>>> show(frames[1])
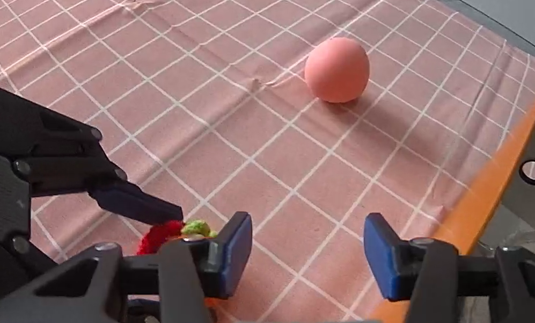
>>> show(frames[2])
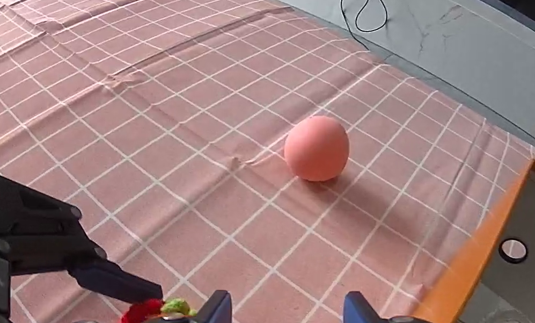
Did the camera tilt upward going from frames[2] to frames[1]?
no
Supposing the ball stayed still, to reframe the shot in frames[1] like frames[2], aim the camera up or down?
up
